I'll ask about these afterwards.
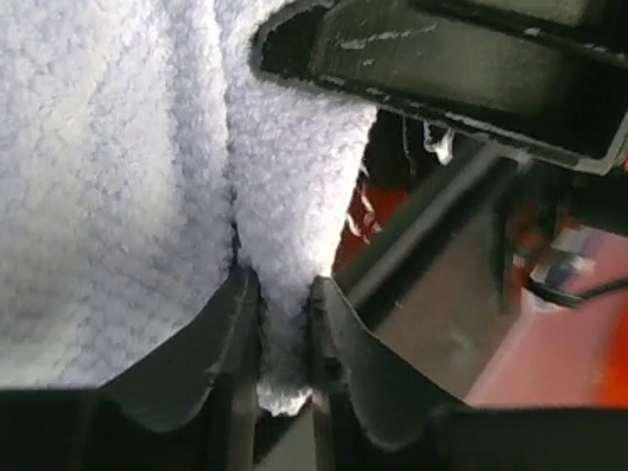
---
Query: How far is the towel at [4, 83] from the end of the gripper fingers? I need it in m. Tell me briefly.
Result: approx 0.07 metres
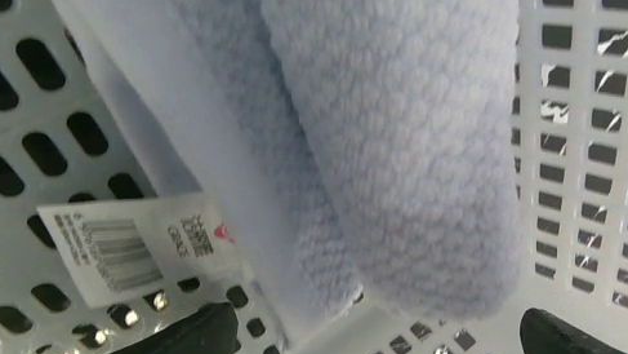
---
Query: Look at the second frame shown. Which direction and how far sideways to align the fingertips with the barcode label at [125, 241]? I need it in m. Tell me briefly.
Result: It comes to 0.06 metres left.
